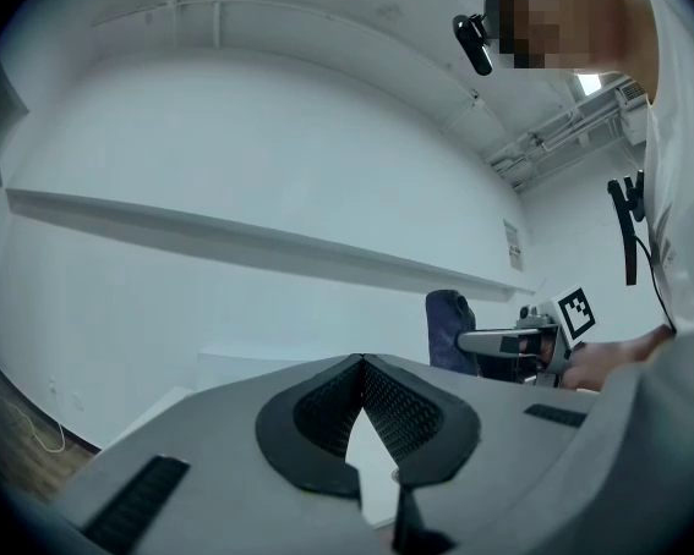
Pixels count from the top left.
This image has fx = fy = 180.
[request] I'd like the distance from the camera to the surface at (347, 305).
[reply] 1024 mm.
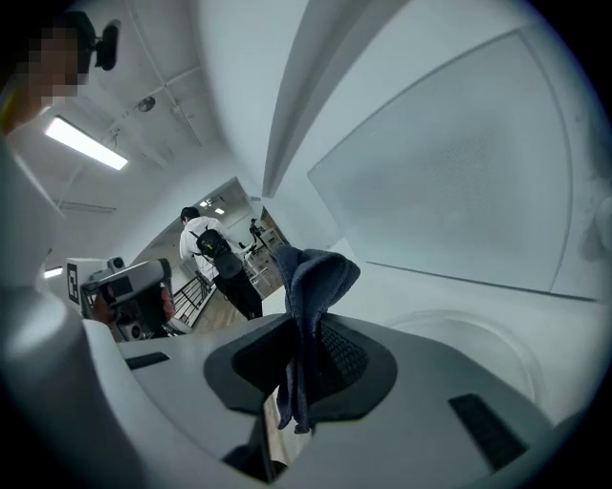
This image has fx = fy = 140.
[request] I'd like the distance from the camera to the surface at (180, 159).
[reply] 2152 mm.
